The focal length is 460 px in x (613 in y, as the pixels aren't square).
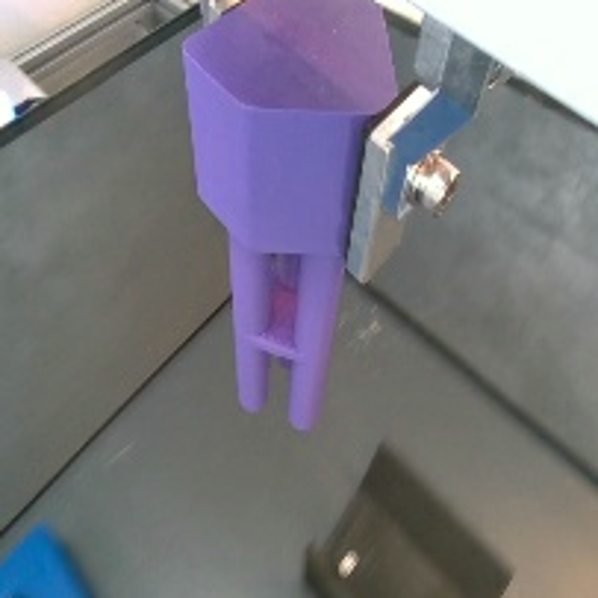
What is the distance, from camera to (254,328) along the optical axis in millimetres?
195

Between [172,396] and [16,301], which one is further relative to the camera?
[172,396]

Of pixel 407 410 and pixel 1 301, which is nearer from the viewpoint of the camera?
pixel 1 301

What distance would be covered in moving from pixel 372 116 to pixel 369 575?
13.10 inches

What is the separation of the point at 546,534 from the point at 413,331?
0.591 ft

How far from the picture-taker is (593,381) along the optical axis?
16.68 inches

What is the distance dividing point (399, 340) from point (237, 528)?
0.719 ft

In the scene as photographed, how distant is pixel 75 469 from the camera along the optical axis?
42.3 centimetres

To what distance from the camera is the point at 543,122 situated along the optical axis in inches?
17.41

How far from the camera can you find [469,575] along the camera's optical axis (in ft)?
1.219

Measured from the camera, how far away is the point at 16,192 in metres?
0.391

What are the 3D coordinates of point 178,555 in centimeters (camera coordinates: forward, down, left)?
(39.1, 16.4, 10.3)

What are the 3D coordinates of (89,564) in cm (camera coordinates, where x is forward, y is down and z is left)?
(38.6, 16.9, 17.8)

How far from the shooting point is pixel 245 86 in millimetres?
121

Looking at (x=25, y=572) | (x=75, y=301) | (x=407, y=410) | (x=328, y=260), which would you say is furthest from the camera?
(x=407, y=410)

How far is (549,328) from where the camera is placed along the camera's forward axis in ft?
1.440

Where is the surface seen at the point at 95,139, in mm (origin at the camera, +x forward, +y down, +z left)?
(429, -115, 196)

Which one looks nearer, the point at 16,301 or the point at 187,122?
the point at 16,301

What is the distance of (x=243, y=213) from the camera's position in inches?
5.71

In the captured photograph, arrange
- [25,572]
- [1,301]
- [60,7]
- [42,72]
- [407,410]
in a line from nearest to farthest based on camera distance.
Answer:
[25,572] → [1,301] → [407,410] → [42,72] → [60,7]

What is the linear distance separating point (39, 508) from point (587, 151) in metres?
0.552

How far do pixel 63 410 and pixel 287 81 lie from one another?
0.382 metres

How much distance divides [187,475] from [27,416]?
0.147 meters
